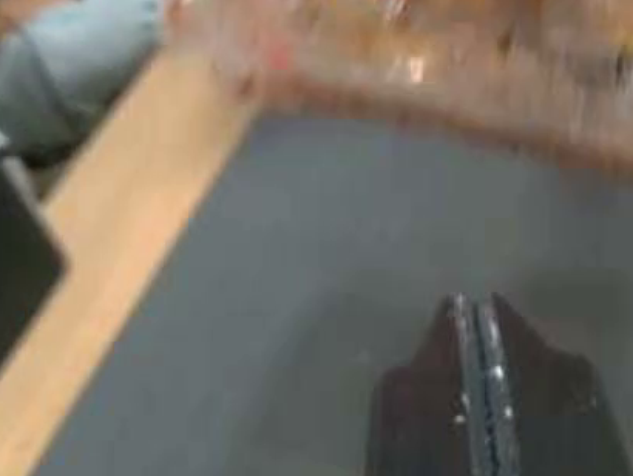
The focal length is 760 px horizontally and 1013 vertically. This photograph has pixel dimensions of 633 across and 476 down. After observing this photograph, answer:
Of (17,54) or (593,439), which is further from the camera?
(17,54)

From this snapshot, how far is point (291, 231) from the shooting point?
0.42 meters

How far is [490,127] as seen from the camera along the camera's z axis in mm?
206

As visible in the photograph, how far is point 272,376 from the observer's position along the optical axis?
0.35 metres

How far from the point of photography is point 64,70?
1.51 meters

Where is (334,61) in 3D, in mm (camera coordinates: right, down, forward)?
(7, -41, 239)

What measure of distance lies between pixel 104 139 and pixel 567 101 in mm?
549

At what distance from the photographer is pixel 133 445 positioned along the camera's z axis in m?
0.38

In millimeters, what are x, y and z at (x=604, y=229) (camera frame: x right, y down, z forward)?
(115, -3, 289)

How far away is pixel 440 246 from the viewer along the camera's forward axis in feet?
1.11

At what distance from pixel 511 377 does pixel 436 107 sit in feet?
0.34

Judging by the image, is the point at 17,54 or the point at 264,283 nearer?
the point at 264,283

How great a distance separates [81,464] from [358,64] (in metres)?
0.24

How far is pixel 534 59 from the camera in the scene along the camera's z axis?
19.7 cm

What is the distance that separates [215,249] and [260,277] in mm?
55

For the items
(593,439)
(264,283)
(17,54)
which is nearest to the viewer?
(593,439)

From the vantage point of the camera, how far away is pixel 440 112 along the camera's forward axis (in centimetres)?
21.6

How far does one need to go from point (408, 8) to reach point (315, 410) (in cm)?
14.7

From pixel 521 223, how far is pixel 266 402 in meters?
0.13

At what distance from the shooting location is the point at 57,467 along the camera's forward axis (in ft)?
1.33

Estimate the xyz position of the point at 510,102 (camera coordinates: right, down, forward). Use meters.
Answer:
(0.053, -0.027, 0.201)

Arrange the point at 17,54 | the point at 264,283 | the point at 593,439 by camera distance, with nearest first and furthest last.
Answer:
the point at 593,439 → the point at 264,283 → the point at 17,54
